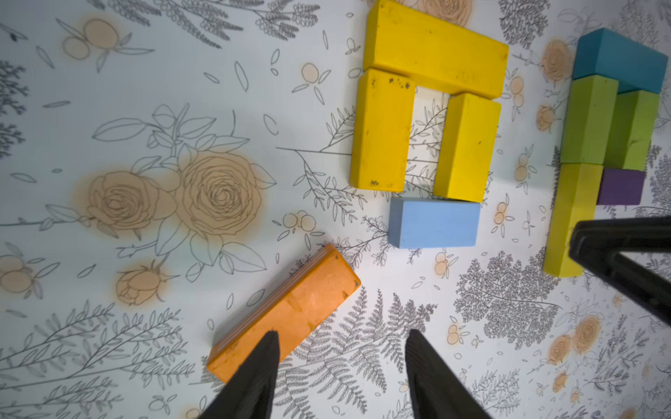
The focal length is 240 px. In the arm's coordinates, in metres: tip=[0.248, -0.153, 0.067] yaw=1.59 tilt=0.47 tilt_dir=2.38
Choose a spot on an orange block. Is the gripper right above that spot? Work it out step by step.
Orange block: pixel (290, 308)
Where the gripper would land: (315, 294)
Error right in the image ≈ -0.014 m
Error up in the image ≈ -0.006 m
Image right, in the arm's axes = (cos(yaw), sin(yaw)) = (cos(1.59), sin(1.59)) = (-0.019, 1.000)
Image up, in the arm's axes = (-sin(yaw), cos(yaw)) = (-1.000, -0.019)
Move = error right × image right + error up × image up = -0.014 × (-0.019, 1.000) + (-0.006) × (-1.000, -0.019) = (0.006, -0.014) m
New position = tip + move = (0.248, -0.153) + (0.006, -0.014) = (0.254, -0.167) m
Length of the move = √(0.006² + (-0.014)²) = 0.015 m
Lined up (within 0.02 m)? 0.015 < 0.02, so yes
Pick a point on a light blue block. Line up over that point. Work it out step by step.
Light blue block: pixel (434, 223)
Where the gripper would land: (315, 294)
Error right in the image ≈ 0.076 m
Error up in the image ≈ 0.033 m
Image right, in the arm's axes = (cos(yaw), sin(yaw)) = (cos(1.59), sin(1.59)) = (-0.019, 1.000)
Image up, in the arm's axes = (-sin(yaw), cos(yaw)) = (-1.000, -0.019)
Move = error right × image right + error up × image up = 0.076 × (-0.019, 1.000) + 0.033 × (-1.000, -0.019) = (-0.034, 0.075) m
New position = tip + move = (0.248, -0.153) + (-0.034, 0.075) = (0.214, -0.078) m
Length of the move = √((-0.034)² + 0.075²) = 0.082 m
Lined up to begin with (within 0.02 m)? 0.082 ≥ 0.02, so no
